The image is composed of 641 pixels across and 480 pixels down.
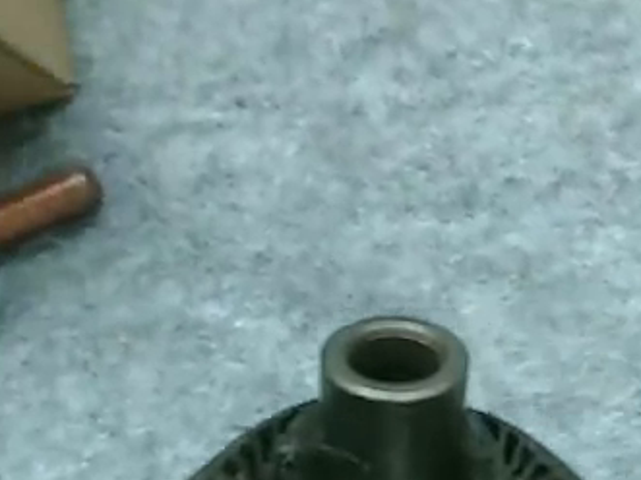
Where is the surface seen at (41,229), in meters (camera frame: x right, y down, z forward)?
(-0.056, -0.002, 0.188)

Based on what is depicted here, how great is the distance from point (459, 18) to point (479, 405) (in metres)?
0.076

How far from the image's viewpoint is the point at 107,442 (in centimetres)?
17.8

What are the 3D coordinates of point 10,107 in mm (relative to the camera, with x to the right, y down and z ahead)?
(-62, -27, 190)

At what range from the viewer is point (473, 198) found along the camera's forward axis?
0.166 metres

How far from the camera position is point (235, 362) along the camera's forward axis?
174 mm

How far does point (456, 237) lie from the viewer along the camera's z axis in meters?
0.166

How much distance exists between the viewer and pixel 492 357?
0.529ft

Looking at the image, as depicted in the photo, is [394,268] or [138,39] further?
[138,39]

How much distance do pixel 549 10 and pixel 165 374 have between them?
0.104 meters

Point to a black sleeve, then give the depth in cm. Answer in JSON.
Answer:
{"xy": [390, 467], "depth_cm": 10.7}

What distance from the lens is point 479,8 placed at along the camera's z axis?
0.172 metres

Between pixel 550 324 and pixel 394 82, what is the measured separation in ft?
0.187

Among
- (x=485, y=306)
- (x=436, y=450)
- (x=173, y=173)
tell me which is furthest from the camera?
(x=173, y=173)

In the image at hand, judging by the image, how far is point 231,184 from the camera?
180 mm

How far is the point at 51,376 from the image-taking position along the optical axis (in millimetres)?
183

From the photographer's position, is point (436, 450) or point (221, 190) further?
point (221, 190)

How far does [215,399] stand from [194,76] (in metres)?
0.066
